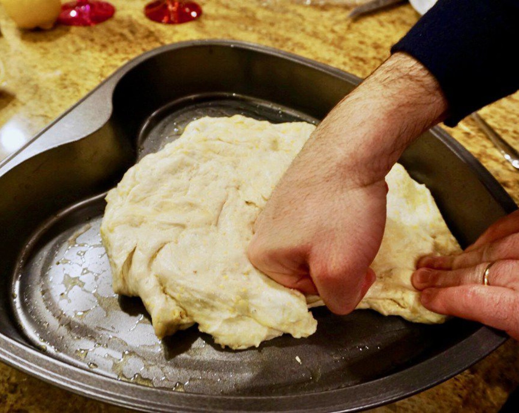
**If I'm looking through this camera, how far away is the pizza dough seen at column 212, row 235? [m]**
0.395 m

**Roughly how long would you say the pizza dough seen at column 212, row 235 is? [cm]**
26.0 cm

